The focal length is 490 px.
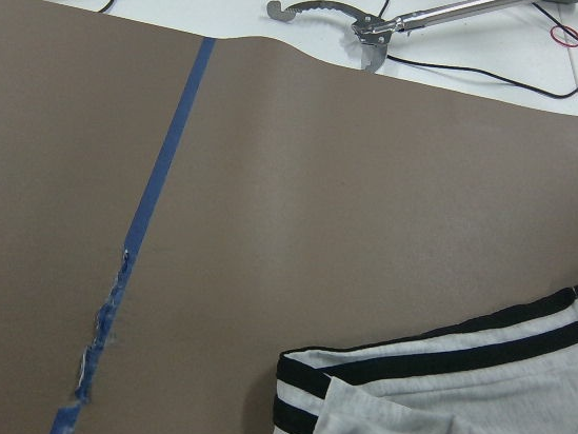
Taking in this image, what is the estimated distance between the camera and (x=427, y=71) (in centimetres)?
57.5

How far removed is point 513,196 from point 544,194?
1.00 inches

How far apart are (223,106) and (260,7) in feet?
0.97

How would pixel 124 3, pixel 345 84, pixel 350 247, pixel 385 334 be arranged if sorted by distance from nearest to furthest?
pixel 385 334, pixel 350 247, pixel 345 84, pixel 124 3

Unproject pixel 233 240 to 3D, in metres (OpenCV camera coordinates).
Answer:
(-0.034, 0.015, 0.300)

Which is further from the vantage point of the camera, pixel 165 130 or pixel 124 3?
pixel 124 3

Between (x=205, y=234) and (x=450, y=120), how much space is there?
0.698 feet

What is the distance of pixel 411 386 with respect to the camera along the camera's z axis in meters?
0.27

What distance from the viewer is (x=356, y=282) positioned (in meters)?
0.30

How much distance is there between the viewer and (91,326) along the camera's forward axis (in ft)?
0.85

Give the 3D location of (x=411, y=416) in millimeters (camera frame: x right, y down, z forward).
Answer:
(61, 100, 245)

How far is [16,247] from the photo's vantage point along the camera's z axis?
10.95 inches

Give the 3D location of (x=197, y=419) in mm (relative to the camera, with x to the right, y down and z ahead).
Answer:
(-46, 102, 244)

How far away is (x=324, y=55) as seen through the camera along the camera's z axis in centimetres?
56.5

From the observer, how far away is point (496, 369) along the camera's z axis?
27.8cm

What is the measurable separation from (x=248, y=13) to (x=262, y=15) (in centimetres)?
1.6

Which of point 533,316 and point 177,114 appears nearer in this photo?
point 533,316

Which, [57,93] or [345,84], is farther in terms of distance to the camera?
[345,84]

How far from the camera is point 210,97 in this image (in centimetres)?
36.0

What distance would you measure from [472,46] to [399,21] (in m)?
0.11

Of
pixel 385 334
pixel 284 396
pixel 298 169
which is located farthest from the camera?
pixel 298 169

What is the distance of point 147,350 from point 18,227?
11.0 centimetres

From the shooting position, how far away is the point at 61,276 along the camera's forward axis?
27.2cm
